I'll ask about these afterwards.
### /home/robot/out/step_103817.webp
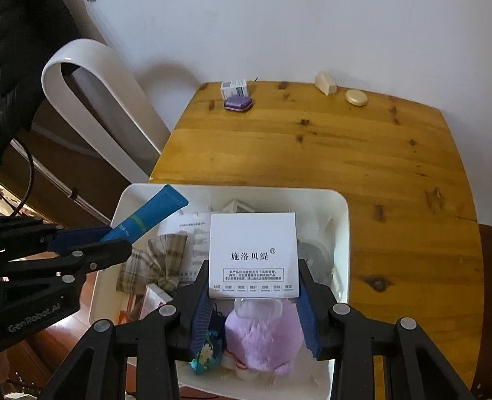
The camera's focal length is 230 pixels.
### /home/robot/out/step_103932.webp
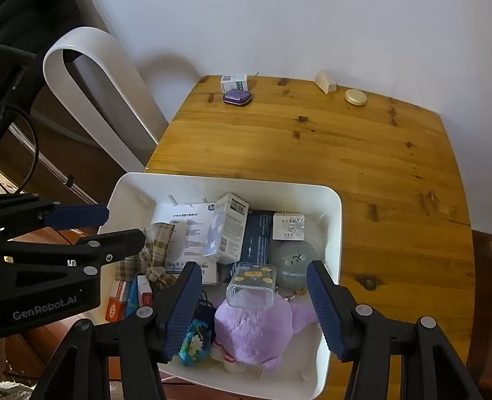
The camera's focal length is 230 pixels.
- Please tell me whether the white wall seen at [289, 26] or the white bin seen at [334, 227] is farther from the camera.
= white wall
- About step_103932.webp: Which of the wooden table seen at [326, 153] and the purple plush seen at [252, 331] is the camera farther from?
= wooden table
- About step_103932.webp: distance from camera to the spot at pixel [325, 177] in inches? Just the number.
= 14.2
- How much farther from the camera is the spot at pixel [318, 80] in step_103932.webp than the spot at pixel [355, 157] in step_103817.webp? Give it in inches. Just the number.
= 3.7
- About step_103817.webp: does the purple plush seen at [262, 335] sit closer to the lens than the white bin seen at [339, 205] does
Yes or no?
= yes
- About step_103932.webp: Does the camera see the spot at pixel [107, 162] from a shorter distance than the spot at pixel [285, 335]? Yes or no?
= no
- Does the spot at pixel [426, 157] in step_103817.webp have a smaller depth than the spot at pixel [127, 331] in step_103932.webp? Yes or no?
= no
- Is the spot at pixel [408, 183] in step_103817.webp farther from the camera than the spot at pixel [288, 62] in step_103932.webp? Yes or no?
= no
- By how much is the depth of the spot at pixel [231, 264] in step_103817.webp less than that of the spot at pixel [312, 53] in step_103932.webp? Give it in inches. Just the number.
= 12.8
